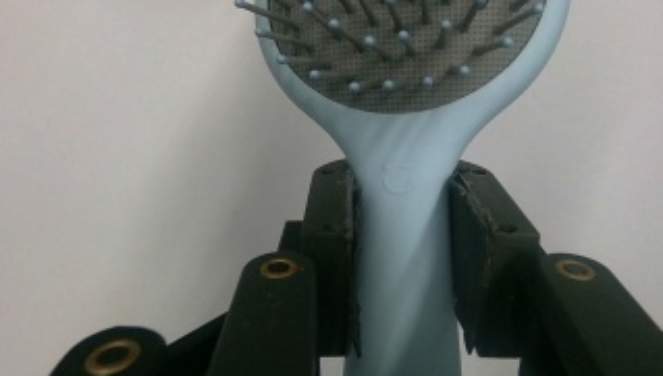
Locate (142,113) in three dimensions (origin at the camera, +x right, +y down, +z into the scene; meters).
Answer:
(-0.100, -0.040, 0.244)

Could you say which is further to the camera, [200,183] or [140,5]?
[140,5]

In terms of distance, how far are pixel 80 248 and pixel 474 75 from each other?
212mm

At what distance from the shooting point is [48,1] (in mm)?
275

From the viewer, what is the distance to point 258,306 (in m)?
0.06

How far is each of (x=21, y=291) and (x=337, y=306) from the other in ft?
0.70

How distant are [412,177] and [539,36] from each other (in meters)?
0.04

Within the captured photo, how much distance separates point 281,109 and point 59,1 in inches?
6.33

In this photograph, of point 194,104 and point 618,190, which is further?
point 194,104

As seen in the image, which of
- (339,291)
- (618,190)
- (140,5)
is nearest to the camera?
(339,291)

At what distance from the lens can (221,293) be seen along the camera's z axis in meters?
0.21

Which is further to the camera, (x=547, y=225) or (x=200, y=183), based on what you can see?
(x=200, y=183)

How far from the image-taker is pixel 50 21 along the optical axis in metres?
0.27

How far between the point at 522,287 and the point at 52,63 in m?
0.28

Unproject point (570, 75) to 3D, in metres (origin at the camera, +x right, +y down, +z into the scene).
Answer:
(0.118, -0.055, 0.212)

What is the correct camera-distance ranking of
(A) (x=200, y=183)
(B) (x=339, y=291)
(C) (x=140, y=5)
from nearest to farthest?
(B) (x=339, y=291) → (A) (x=200, y=183) → (C) (x=140, y=5)

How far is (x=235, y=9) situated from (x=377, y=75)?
0.18 metres

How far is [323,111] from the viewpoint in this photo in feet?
0.32

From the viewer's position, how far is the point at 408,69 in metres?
0.09

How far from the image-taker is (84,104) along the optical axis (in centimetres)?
25.1

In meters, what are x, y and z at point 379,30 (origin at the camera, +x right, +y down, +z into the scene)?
(0.010, -0.034, 0.095)

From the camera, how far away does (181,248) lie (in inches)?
8.67

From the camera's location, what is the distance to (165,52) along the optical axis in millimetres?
252
